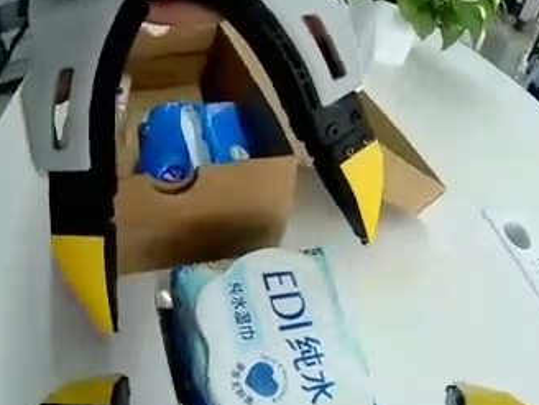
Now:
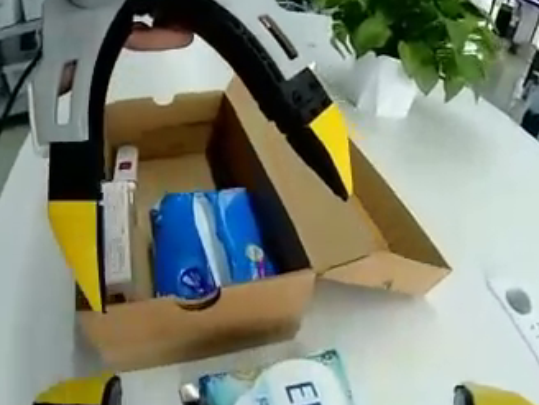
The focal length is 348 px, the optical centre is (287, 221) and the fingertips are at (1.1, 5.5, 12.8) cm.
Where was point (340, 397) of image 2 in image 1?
[324, 293]
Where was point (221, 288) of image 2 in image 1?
[198, 169]
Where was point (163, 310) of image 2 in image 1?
[139, 194]
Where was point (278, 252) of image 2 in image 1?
[262, 146]
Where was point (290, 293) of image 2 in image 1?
[271, 181]
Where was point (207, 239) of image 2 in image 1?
[192, 141]
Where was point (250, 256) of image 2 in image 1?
[234, 155]
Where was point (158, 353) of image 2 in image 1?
[134, 251]
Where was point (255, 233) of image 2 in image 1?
[241, 137]
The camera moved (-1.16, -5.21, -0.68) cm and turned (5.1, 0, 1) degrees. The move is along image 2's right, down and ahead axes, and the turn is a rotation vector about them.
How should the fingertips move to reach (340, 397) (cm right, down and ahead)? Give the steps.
In image 1: (324, 293)
Lens distortion: too large to triangulate
Estimated depth ≈ 18.8 cm
Right of the camera ≈ 3.2 cm
Down from the camera ≈ 10.5 cm
Offset = (right, down, depth) − fingertips = (3.2, 10.5, 18.8) − (1.1, 5.5, 12.8) = (2.1, 5.0, 6.0) cm
Between the fingers? no
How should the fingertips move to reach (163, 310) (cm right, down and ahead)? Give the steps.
In image 1: (139, 194)
Lens distortion: too large to triangulate
Estimated depth ≈ 19.2 cm
Right of the camera ≈ -7.3 cm
Down from the camera ≈ 5.2 cm
Offset = (right, down, depth) − fingertips = (-7.3, 5.2, 19.2) − (1.1, 5.5, 12.8) = (-8.4, -0.3, 6.4) cm
Between the fingers? no
